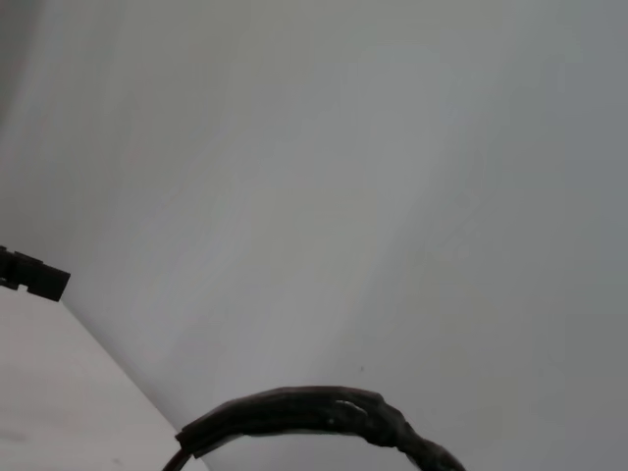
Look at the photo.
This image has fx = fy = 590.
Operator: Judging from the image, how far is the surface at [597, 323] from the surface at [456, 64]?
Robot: 9.2 inches
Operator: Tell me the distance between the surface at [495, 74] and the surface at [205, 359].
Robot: 14.7 inches
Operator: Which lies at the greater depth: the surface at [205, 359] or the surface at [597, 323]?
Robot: The surface at [205, 359]
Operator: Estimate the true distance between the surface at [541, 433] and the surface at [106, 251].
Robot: 21.9 inches
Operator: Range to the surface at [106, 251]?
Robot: 29.4 inches
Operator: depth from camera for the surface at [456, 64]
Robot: 19.3 inches
